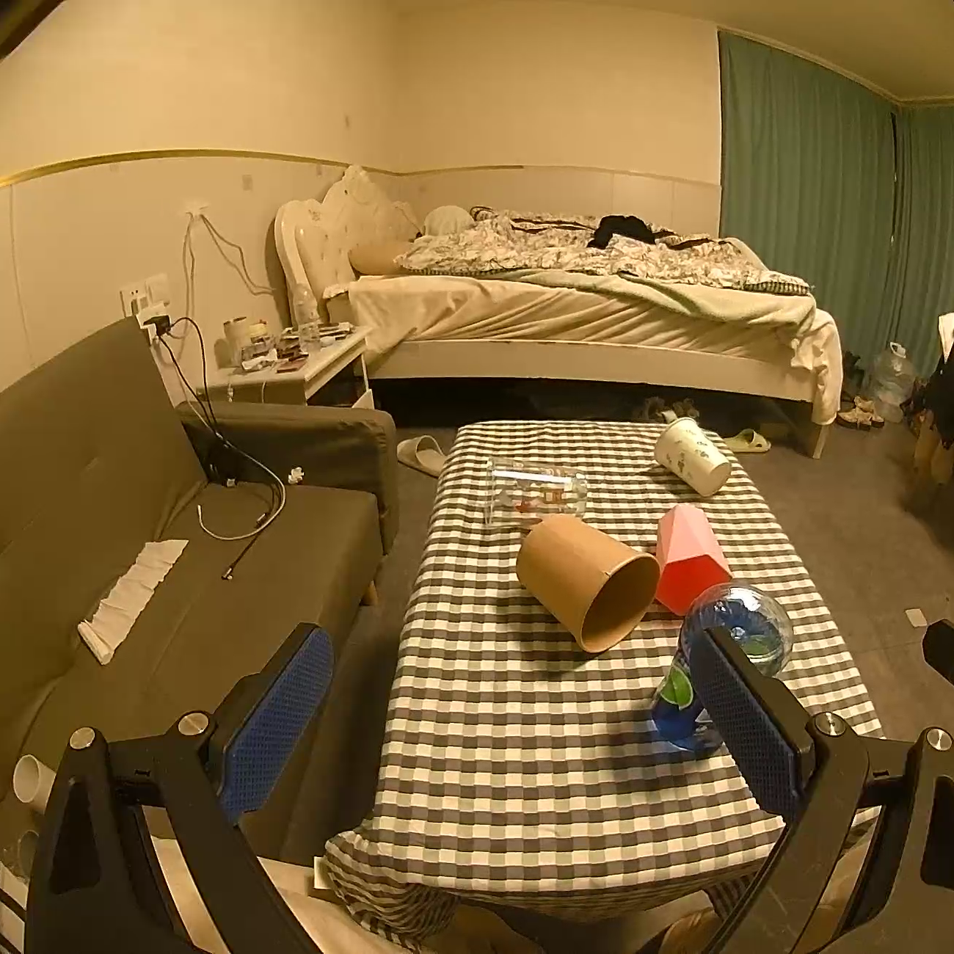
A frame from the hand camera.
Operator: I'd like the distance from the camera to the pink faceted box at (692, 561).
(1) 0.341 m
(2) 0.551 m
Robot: 1
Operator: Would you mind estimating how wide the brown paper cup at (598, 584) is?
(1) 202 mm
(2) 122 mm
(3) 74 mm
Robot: 3
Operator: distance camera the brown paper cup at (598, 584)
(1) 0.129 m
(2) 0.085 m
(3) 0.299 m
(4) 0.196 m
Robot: 3
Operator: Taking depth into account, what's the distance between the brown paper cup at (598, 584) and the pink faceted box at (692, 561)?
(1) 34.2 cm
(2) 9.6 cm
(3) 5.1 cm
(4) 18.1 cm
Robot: 2
